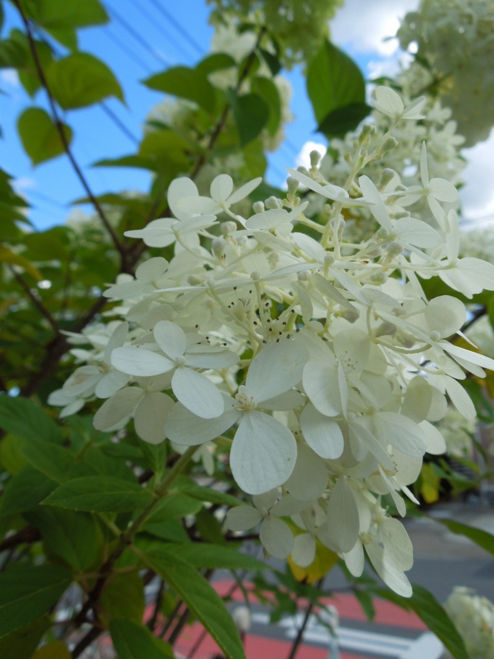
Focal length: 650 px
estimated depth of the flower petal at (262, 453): 16.4 centimeters
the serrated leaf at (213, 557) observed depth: 24.6 centimeters
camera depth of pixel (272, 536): 19.1 centimeters
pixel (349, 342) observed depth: 18.2 centimeters
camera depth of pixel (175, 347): 17.6 centimeters
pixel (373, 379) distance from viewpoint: 18.6 centimeters
